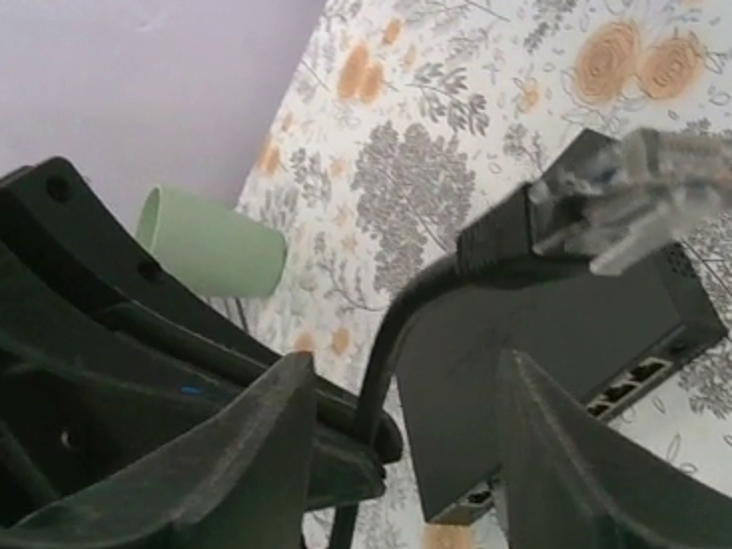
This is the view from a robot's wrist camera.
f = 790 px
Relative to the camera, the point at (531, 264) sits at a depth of 0.100 metres.
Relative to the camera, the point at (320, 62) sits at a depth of 0.662 metres.
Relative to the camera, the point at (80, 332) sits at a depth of 0.184 metres.
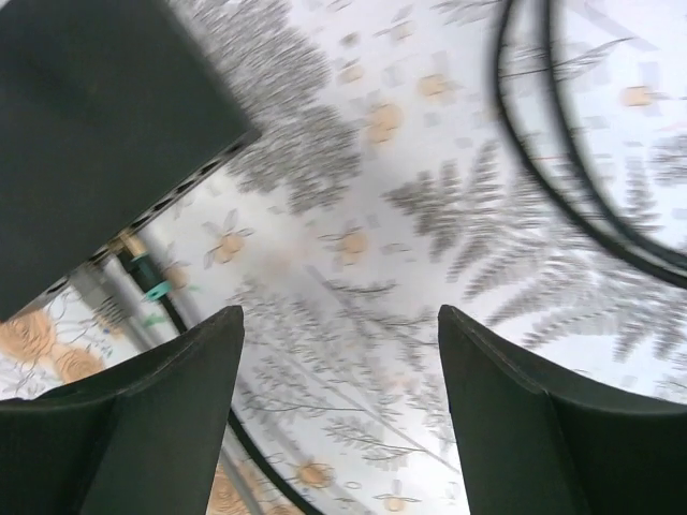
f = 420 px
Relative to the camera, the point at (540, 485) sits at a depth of 0.072 metres.
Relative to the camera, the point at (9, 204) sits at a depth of 0.190 metres.
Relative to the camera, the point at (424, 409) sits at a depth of 0.220 metres.
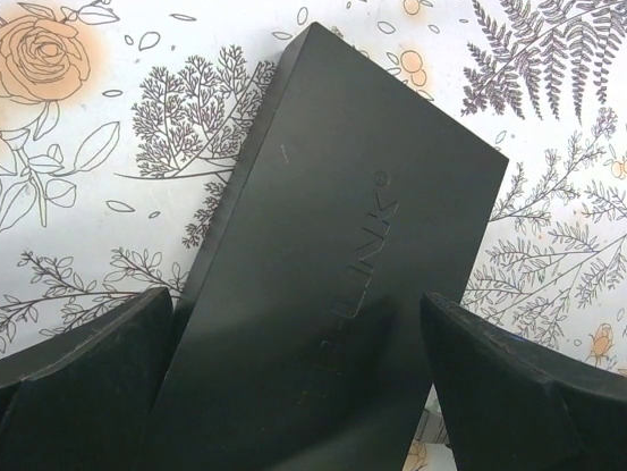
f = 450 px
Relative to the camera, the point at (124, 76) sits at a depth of 0.147 metres.
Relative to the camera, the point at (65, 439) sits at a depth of 0.079 metres.
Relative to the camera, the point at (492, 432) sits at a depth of 0.094 metres.
